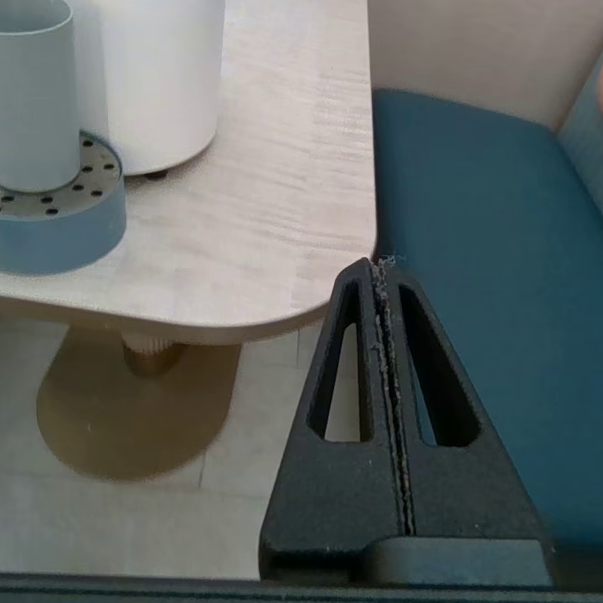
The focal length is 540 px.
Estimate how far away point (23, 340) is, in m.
1.197
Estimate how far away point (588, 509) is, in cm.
66.6
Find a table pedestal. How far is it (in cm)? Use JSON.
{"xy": [134, 392], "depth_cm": 116.4}
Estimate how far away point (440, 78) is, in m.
1.433
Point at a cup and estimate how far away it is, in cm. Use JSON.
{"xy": [4, 38], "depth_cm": 29.4}
